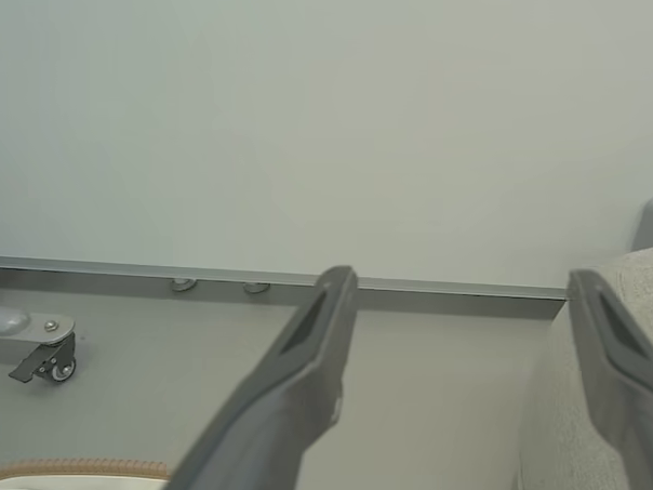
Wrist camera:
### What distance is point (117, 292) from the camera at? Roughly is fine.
The depth is 35 in.

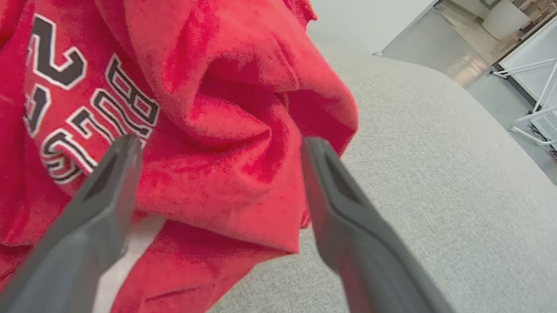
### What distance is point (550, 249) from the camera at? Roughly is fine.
The depth is 22 in.

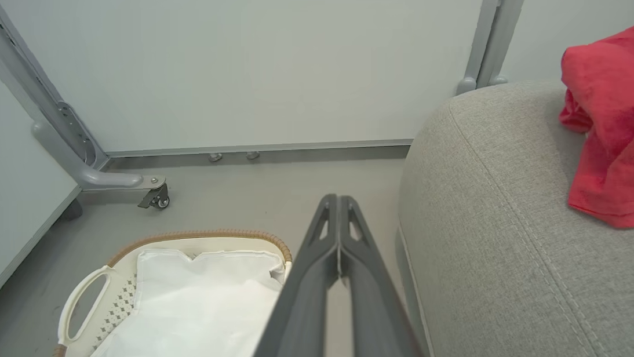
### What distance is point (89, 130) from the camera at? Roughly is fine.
The depth is 29 in.

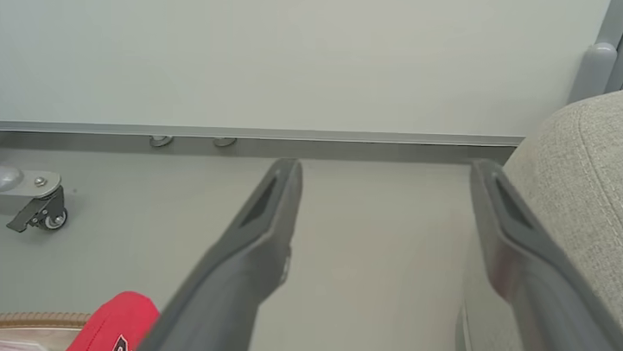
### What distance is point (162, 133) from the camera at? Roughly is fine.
The depth is 27 in.

